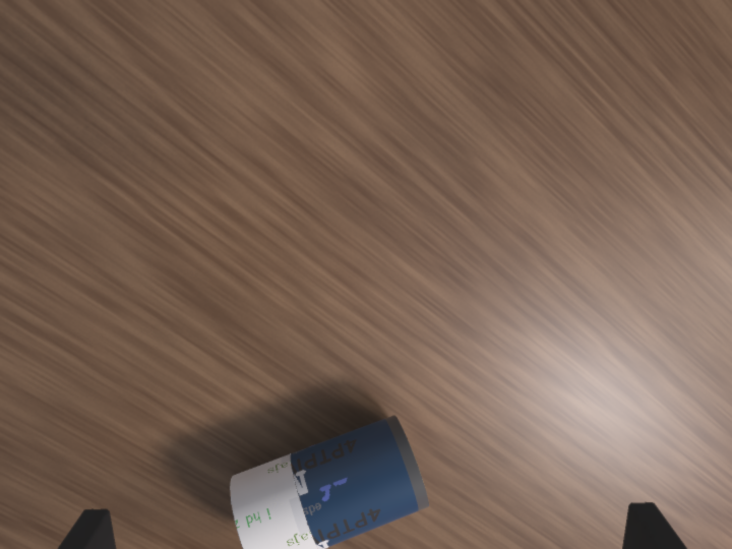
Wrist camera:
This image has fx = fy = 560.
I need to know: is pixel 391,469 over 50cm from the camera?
No.
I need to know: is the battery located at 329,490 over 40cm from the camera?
No.
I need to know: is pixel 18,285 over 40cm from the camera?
No.
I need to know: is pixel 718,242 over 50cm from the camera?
No.
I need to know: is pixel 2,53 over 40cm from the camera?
No.
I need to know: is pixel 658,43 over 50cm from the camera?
No.
